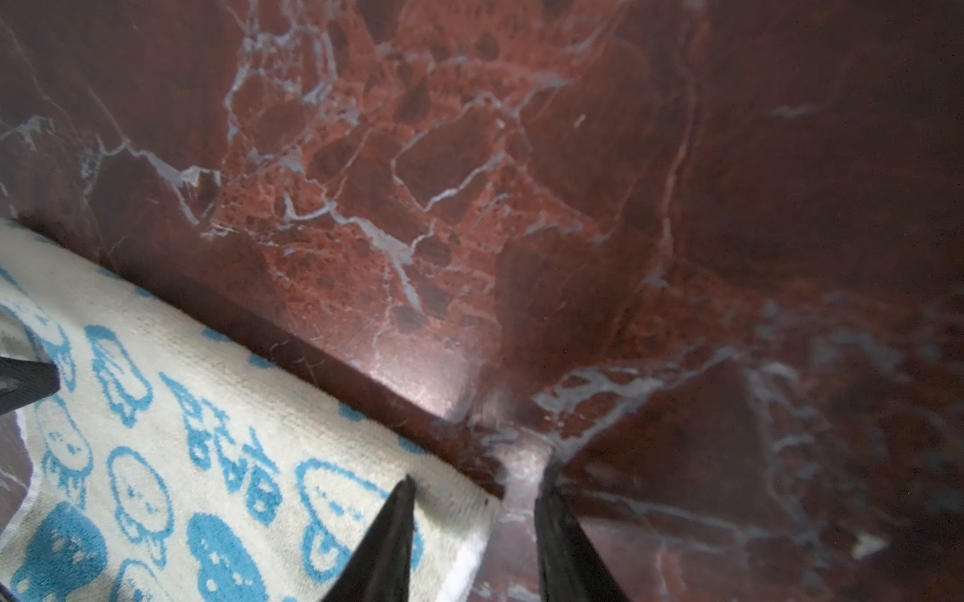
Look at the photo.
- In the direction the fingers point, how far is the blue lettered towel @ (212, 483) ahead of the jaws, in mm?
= 33
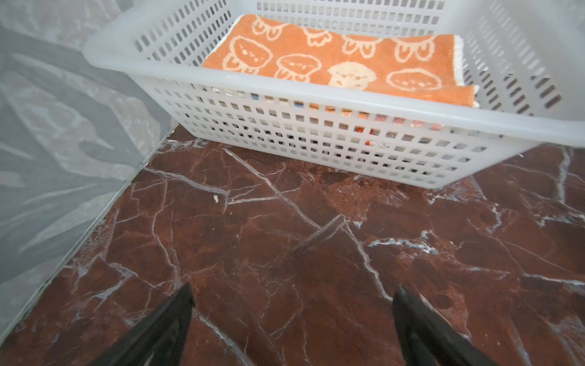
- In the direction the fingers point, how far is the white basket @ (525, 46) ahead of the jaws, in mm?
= 122
